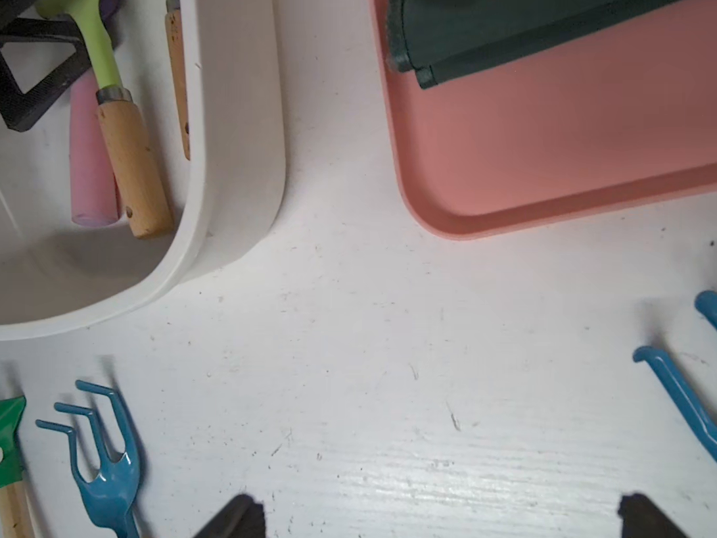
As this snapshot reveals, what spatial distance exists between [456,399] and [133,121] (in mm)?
254

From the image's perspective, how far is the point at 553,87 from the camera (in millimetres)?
188

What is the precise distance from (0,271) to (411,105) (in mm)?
317

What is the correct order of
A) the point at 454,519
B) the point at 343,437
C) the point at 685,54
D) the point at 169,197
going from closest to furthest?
the point at 685,54 → the point at 454,519 → the point at 343,437 → the point at 169,197

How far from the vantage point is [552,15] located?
6.86 inches

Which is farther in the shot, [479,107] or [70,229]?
[70,229]

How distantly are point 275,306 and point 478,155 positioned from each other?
14.9 cm

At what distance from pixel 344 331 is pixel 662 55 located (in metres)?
0.199

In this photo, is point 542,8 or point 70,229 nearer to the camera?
point 542,8

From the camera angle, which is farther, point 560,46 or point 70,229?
point 70,229

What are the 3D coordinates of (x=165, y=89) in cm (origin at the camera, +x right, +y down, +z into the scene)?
(-12.3, -11.1, 31.8)

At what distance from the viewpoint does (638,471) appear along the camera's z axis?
7.06 inches

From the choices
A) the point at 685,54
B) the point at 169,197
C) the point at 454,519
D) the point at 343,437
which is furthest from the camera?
the point at 169,197

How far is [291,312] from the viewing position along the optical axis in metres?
0.276

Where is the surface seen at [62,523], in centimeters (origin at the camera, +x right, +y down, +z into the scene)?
(-23.4, 19.3, 41.1)

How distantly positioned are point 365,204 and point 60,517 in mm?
368

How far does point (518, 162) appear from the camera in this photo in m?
0.198

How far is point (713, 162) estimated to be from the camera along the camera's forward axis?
15.6 cm

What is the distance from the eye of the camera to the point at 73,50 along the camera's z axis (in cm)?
33.9

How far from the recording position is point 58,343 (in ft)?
1.313

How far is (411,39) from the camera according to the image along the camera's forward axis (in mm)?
194

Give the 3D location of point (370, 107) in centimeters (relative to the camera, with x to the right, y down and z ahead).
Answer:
(0.9, -8.1, 24.1)

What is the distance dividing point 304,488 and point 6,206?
296 millimetres
